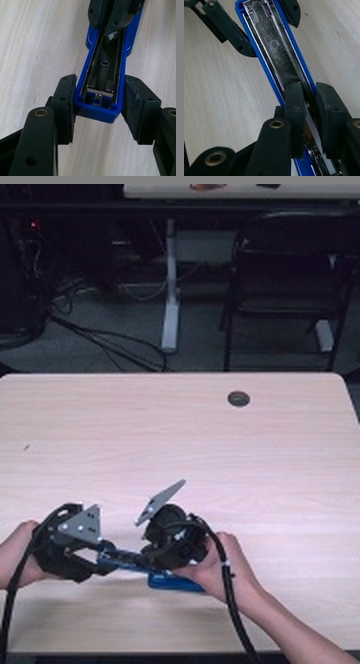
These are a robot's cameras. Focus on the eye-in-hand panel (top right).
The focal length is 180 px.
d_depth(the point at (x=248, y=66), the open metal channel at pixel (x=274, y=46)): 3.5 inches
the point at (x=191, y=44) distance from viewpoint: 8.3 inches
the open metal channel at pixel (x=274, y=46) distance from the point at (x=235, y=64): 4.0 inches
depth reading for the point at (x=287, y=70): 3.8 inches
